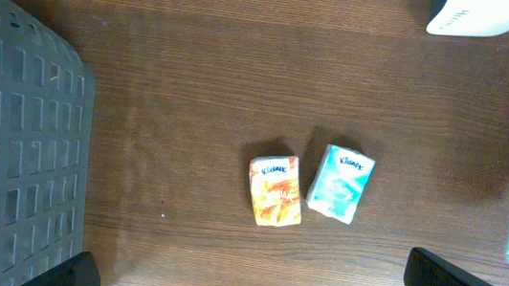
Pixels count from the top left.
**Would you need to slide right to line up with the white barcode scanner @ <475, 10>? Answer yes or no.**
Yes

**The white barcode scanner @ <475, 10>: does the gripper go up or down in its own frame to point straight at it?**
Up

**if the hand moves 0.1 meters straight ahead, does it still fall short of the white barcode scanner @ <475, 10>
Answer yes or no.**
Yes

